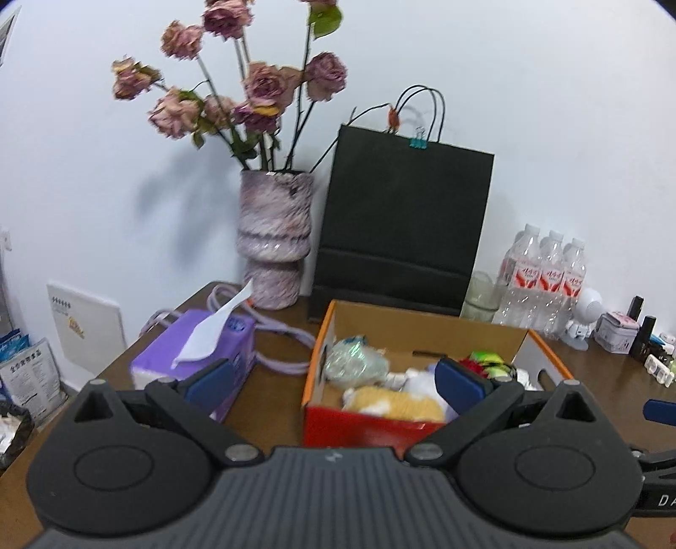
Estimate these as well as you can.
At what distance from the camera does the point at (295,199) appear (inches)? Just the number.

19.6

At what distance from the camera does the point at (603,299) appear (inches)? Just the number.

22.8

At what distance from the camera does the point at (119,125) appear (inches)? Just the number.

23.2

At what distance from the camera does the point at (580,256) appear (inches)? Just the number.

20.6

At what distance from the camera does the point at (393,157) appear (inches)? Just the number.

18.4

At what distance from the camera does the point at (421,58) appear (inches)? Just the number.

18.8

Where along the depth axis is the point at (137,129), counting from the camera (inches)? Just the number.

23.2

